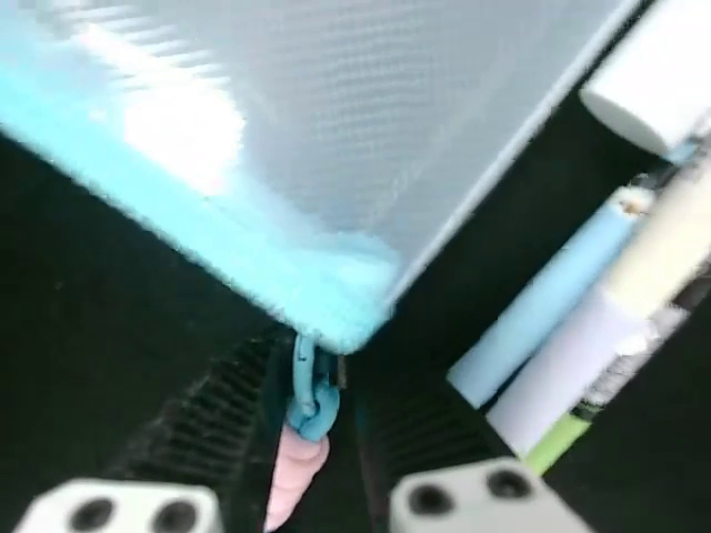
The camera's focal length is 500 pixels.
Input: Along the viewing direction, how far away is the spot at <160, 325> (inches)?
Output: I'd say 5.5 in.
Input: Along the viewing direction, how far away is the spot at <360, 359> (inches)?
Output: I'd say 4.6 in.
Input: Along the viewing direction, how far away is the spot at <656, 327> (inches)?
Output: I'd say 4.5 in.
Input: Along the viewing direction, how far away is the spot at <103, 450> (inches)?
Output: I'd say 6.2 in.
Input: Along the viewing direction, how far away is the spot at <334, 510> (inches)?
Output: I'd say 6.3 in.
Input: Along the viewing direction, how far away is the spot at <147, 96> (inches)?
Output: I'd say 4.6 in.
